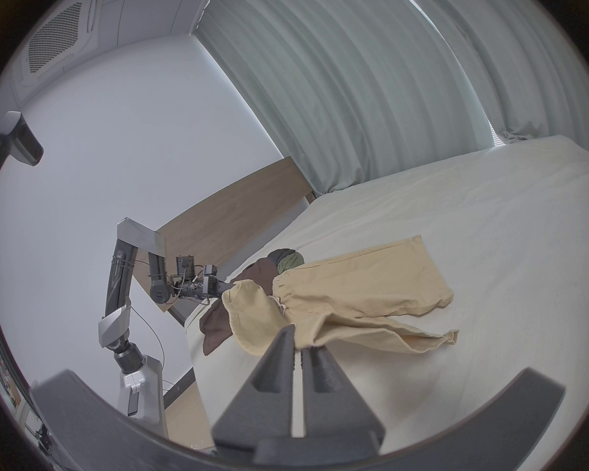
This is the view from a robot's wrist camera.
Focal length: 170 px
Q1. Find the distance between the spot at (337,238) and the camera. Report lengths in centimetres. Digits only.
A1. 65.6

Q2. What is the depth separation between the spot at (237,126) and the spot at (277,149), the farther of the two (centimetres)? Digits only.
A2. 22.1

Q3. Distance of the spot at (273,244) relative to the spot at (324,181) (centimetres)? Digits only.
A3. 77.7

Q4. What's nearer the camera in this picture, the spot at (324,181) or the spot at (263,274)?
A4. spot at (263,274)

